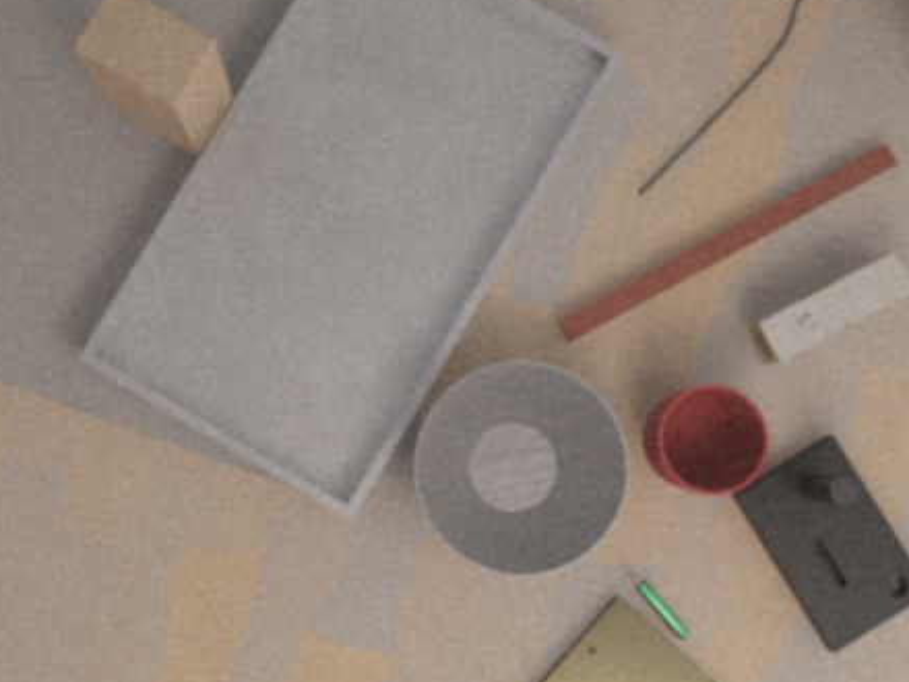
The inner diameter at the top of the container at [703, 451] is 5.4 centimetres.
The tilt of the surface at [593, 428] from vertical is 33°.
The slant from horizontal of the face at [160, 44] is 0°.
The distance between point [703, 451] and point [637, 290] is 9.7 centimetres.
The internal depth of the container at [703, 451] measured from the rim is 5.5 centimetres.
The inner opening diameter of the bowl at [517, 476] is 11.0 centimetres.
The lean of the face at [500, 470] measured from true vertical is 90°.
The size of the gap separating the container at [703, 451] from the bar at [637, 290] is 5.2 centimetres.
